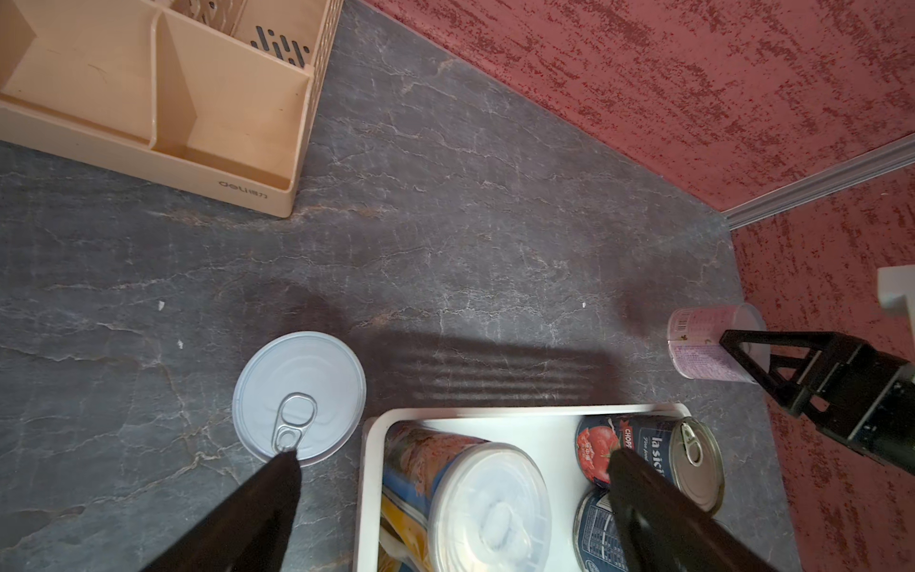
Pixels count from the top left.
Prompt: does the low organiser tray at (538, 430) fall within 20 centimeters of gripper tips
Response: no

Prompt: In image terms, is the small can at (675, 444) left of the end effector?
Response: no

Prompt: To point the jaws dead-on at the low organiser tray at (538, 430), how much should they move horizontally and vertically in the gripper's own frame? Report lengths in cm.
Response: The in-plane displacement from the gripper axis to the low organiser tray at (538, 430) amounts to 9.0 centimeters to the right and 19.5 centimeters down.

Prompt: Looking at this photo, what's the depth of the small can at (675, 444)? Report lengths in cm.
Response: The small can at (675, 444) sits about 27.7 centimeters away.

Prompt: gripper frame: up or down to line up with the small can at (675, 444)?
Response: For pointing at the small can at (675, 444), the required vertical shift in the tool frame is down.

